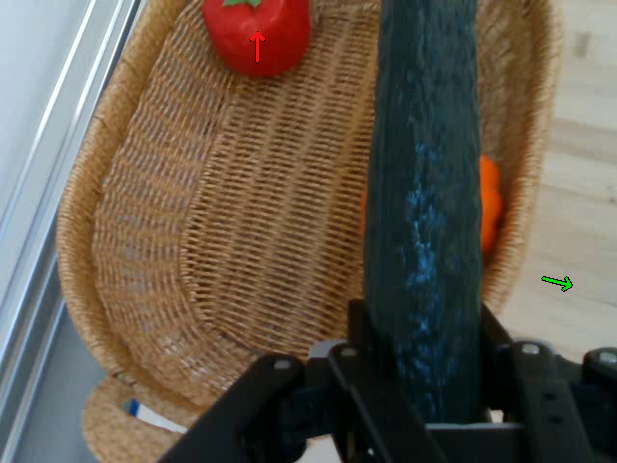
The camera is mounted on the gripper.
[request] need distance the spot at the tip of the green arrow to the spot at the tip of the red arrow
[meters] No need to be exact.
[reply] roughly 0.25 m
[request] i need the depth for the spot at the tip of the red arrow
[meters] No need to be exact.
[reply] roughly 0.39 m
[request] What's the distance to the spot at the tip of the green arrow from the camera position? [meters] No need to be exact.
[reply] roughly 0.34 m
